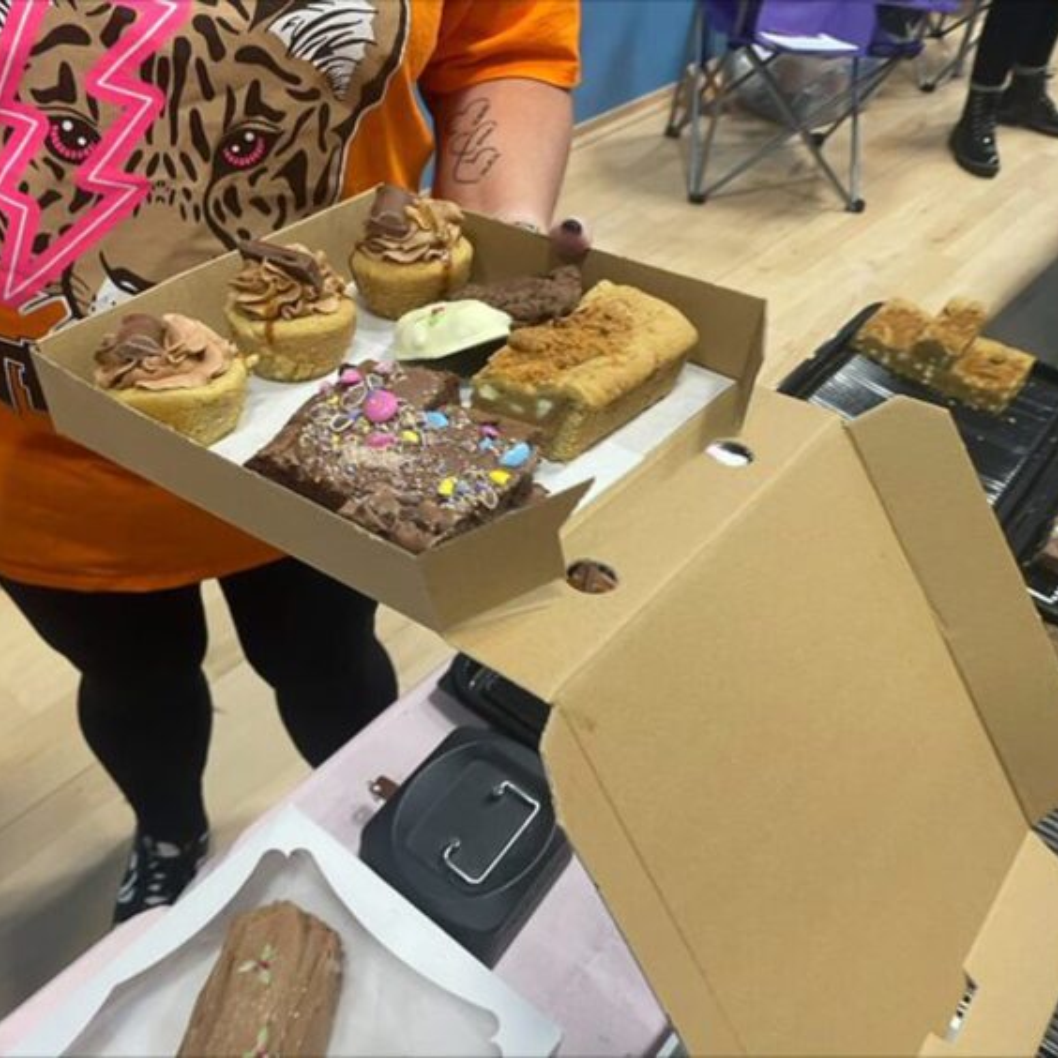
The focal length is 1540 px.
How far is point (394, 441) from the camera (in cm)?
68.2
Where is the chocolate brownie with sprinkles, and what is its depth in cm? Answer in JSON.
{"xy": [400, 454], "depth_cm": 67.6}
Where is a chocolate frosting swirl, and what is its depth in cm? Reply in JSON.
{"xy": [162, 355], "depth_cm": 69.9}
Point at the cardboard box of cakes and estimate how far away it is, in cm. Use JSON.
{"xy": [738, 687], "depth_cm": 53.2}
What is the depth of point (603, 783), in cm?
49.2
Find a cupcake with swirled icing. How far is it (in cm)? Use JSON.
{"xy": [175, 374], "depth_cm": 70.0}
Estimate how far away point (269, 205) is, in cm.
74.0
